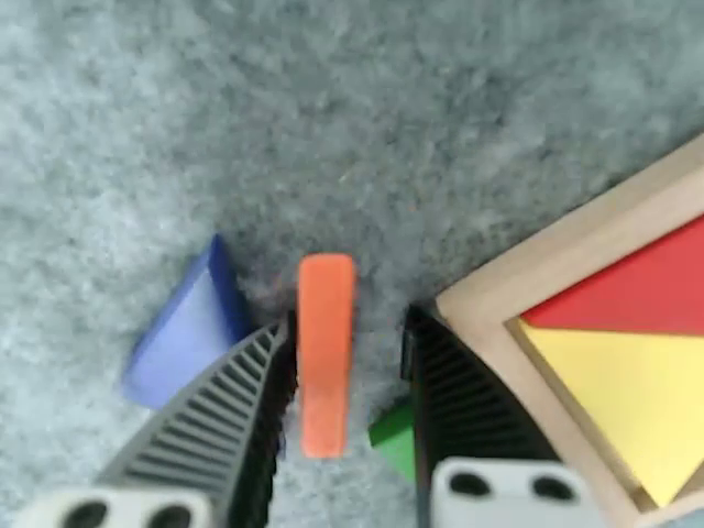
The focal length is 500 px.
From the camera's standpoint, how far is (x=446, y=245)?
10.7cm

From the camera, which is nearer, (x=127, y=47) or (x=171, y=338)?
(x=127, y=47)

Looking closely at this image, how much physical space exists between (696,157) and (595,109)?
2.1cm

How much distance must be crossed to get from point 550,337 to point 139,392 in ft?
0.306

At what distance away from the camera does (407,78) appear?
0.288ft

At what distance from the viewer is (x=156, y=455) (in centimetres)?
8.1

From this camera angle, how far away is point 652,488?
14.6cm

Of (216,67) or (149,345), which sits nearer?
(216,67)

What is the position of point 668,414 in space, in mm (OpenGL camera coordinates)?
(82, -38, -128)

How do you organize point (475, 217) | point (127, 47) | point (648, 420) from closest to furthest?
point (127, 47), point (475, 217), point (648, 420)

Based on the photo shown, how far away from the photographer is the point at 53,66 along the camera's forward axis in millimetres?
83

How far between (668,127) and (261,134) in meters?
0.077

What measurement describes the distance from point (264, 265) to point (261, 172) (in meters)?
0.021

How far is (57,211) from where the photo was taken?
98 mm

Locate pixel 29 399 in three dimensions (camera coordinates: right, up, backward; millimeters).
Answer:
(-80, -33, -124)

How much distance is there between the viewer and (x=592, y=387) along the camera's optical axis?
0.398 feet

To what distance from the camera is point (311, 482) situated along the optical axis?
0.149 meters

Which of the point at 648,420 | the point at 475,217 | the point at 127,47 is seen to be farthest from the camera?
the point at 648,420

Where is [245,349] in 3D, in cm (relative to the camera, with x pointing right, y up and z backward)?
(-2.2, -1.7, -10.4)

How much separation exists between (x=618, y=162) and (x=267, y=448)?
0.089m

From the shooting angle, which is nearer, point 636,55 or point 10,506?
point 636,55

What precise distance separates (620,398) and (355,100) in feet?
0.320

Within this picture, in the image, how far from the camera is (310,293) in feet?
0.336
